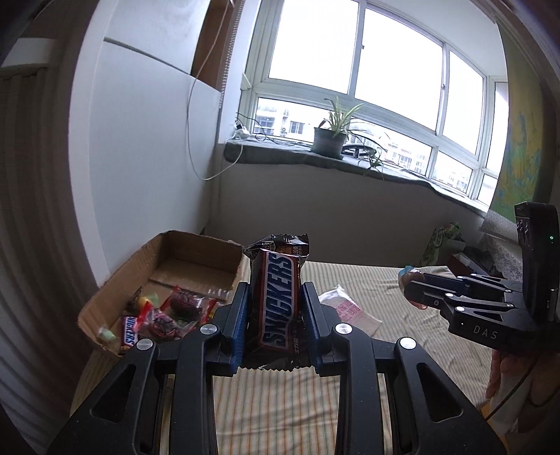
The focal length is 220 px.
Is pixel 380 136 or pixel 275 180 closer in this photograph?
pixel 275 180

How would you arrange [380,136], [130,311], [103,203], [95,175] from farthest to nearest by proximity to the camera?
1. [380,136]
2. [130,311]
3. [103,203]
4. [95,175]

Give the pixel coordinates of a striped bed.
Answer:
(385, 385)

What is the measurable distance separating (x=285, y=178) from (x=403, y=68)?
1529mm

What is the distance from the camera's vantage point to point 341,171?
774 millimetres

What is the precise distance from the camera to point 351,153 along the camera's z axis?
3.997 feet

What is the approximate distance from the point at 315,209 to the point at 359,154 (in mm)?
644

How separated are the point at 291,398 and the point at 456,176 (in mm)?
2282

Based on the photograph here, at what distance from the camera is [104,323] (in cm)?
20.0

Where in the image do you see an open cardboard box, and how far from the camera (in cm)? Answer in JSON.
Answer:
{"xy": [104, 300], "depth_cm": 21.0}

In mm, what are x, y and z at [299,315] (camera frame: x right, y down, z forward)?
(12, 41, 99)

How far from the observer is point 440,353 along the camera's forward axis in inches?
9.79

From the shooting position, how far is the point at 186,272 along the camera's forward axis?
0.36m

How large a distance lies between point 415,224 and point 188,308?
1.01m

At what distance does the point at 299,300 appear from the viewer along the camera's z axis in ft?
0.34

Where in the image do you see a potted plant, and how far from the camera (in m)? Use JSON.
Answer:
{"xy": [331, 138], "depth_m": 0.781}

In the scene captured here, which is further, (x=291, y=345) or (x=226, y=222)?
(x=226, y=222)

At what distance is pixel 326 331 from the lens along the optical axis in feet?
0.25

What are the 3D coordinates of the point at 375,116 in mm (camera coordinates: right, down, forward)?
(740, -863, 1306)

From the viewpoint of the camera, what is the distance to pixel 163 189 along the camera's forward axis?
41.3 centimetres
